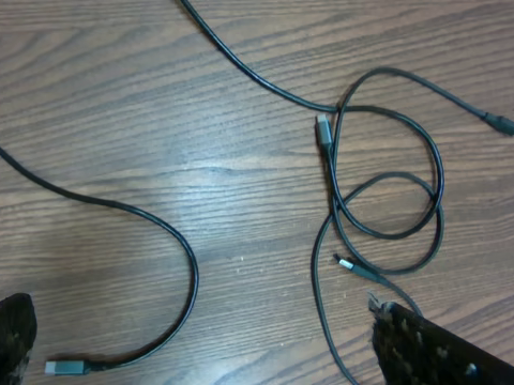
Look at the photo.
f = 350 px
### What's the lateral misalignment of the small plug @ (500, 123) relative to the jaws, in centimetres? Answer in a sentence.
To be in line with the small plug @ (500, 123), the fingertips should slide 28.3 cm to the right.

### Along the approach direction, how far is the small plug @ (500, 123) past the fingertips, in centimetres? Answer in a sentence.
Looking down the gripper's axis, the fingertips are behind the small plug @ (500, 123) by 26.0 cm.

